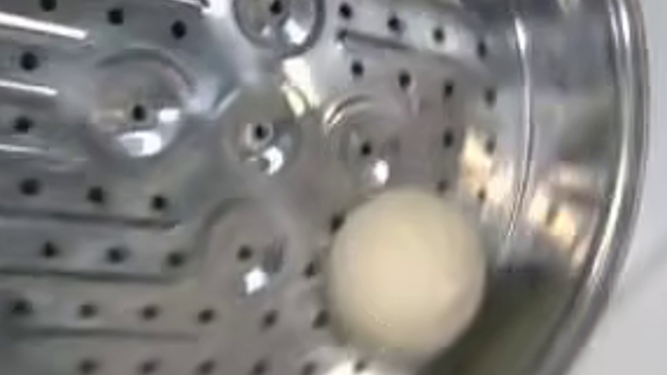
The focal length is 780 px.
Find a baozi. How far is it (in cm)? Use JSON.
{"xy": [406, 266], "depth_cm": 31.5}
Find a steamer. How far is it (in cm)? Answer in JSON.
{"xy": [68, 38], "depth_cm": 28.6}
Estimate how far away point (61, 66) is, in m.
0.29
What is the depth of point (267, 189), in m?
0.33
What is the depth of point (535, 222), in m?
0.36
